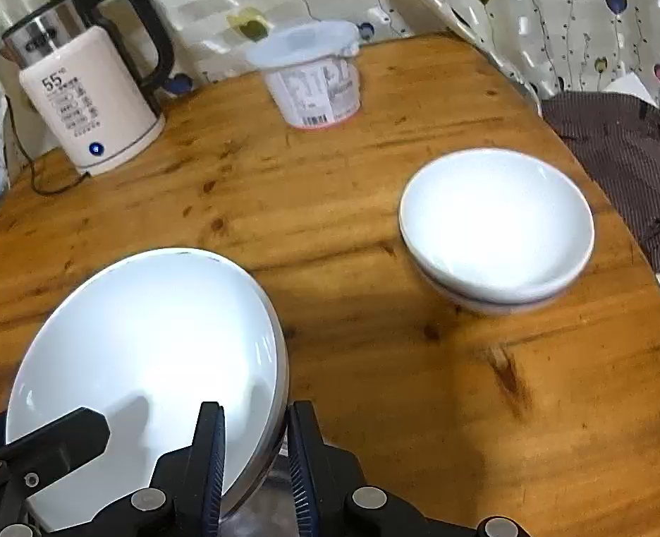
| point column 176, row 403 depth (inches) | 7 |
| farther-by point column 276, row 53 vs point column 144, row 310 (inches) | 9 |
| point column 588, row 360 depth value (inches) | 9 |
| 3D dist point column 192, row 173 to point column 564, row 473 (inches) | 17 |
